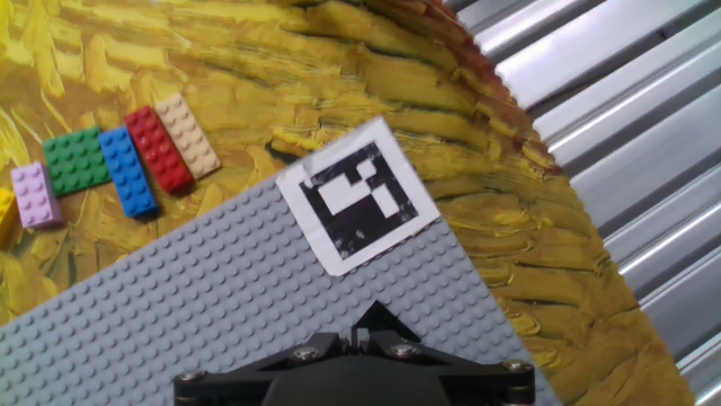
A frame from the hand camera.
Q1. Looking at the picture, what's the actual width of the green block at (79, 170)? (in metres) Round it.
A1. 0.03 metres

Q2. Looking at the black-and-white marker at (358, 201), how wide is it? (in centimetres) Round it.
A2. 7 centimetres

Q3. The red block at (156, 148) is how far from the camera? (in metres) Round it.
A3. 0.28 metres

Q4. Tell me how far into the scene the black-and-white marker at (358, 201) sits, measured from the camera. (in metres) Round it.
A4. 0.28 metres

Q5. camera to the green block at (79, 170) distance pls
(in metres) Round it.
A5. 0.28 metres

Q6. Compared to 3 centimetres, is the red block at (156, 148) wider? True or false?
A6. false

